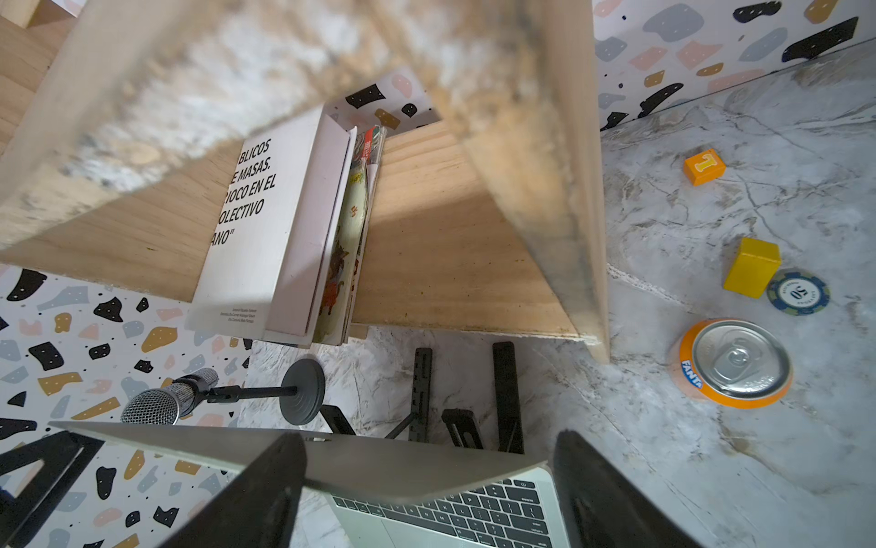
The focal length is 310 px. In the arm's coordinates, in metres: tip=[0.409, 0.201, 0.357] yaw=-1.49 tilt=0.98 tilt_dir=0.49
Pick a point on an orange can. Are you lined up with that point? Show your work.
Orange can: pixel (731, 368)
Going straight down, the gripper lands at: (580, 422)
Error right in the picture ≈ 0.126 m
Error up in the picture ≈ 0.039 m
Picture right, in the arm's axes = (cos(yaw), sin(yaw)) = (cos(-1.49), sin(-1.49)) = (0.081, -0.997)
Picture up, in the arm's axes = (-sin(yaw), cos(yaw)) = (0.997, 0.081)
Move = error right · picture right + error up · picture up = 0.126 · (0.081, -0.997) + 0.039 · (0.997, 0.081) = (0.049, -0.122) m
Target = tip + move = (0.409, 0.201) + (0.049, -0.122) = (0.458, 0.079) m
Length of the move = √(0.049² + (-0.122)²) = 0.131 m
Lined up (within 0.02 m)? 0.131 ≥ 0.02, so no
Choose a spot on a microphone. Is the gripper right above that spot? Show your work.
Microphone: pixel (156, 406)
Going straight down, the gripper lands at: (580, 422)
Error right in the picture ≈ -0.399 m
Error up in the picture ≈ 0.013 m
Picture right, in the arm's axes = (cos(yaw), sin(yaw)) = (cos(-1.49), sin(-1.49)) = (0.081, -0.997)
Picture up, in the arm's axes = (-sin(yaw), cos(yaw)) = (0.997, 0.081)
Move = error right · picture right + error up · picture up = -0.399 · (0.081, -0.997) + 0.013 · (0.997, 0.081) = (-0.019, 0.399) m
Target = tip + move = (0.409, 0.201) + (-0.019, 0.399) = (0.390, 0.600) m
Length of the move = √((-0.019)² + 0.399²) = 0.399 m
Lined up (within 0.02 m)? 0.399 ≥ 0.02, so no
